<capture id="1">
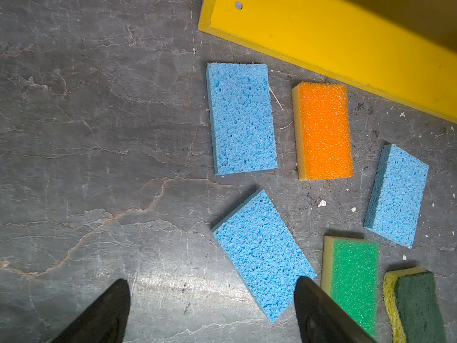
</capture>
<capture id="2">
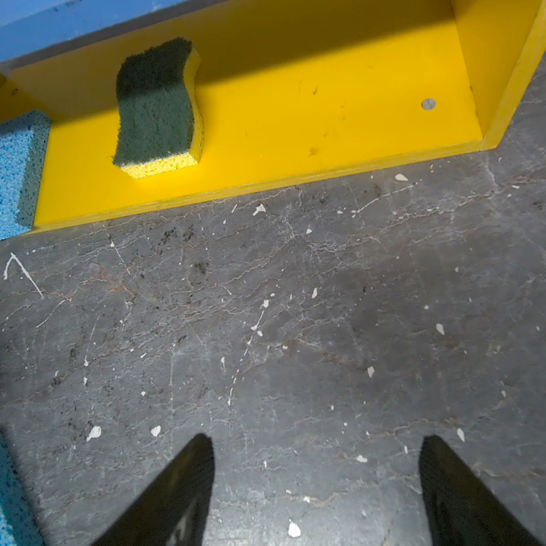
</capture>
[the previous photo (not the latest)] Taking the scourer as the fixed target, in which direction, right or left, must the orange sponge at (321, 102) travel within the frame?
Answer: Right.
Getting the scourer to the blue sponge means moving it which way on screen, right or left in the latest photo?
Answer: Left.
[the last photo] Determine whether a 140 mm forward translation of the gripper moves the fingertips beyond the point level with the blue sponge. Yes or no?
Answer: No.
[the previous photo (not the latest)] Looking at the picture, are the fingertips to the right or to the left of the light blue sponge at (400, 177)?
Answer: Left.
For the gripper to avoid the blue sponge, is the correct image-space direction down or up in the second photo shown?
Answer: Down.
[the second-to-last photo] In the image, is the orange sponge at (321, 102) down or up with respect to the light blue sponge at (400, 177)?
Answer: Up.
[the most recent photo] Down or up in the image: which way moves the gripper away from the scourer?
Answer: Down.
